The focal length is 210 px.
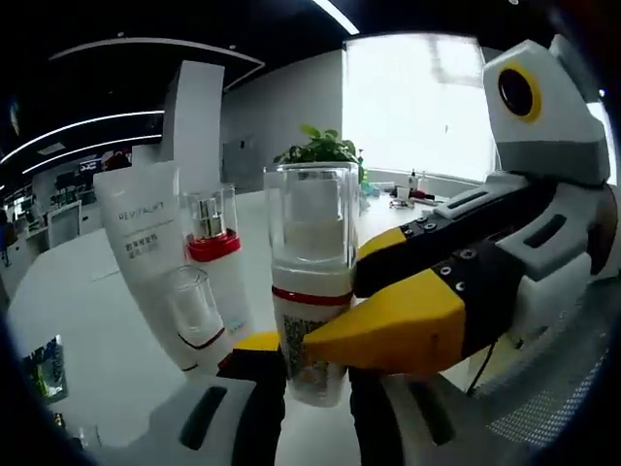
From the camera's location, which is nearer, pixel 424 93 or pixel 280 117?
pixel 424 93

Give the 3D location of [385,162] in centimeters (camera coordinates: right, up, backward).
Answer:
(81.0, 79.7, -214.3)

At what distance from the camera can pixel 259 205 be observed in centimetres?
87.5

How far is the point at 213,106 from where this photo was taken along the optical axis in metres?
2.321

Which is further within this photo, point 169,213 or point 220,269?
point 220,269

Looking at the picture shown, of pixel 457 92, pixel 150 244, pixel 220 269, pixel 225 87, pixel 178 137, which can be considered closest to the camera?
pixel 150 244

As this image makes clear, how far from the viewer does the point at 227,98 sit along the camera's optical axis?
10.337 ft

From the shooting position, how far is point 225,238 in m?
0.138

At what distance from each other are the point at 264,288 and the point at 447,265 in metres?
0.284

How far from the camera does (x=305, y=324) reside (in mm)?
68

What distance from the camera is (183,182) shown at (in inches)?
92.23

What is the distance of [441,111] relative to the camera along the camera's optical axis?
1620 mm

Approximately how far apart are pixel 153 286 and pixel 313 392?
0.358 ft

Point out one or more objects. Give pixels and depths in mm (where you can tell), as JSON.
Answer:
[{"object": "red-collared bottle", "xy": [209, 233], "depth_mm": 131}, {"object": "tube", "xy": [146, 243], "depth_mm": 91}, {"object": "small clear-capped bottle", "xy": [189, 306]}, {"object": "red band", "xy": [311, 298]}, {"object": "potted plant", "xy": [320, 148], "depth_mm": 800}, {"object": "white table", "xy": [78, 320]}]

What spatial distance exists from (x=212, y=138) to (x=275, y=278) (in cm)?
314.5

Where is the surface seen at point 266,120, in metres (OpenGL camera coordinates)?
(-0.745, 1.741, -2.805)

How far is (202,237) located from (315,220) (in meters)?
0.102

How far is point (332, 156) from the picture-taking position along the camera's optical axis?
811 millimetres
